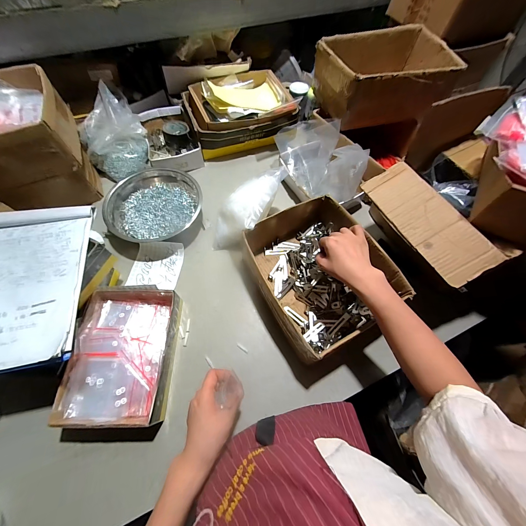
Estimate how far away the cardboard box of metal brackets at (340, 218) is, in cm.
55.8
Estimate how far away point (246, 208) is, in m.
0.55
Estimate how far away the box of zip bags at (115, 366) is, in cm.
48.7
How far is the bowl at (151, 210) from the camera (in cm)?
64.3
